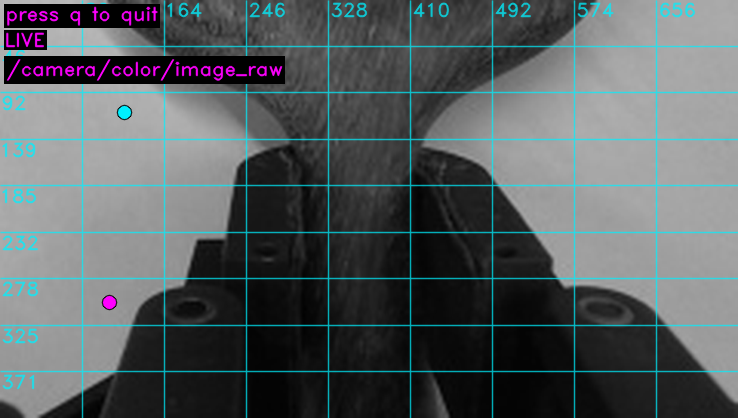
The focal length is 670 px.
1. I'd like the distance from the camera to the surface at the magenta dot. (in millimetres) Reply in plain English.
Roughly 108 millimetres.
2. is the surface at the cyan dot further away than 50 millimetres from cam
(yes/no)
Yes
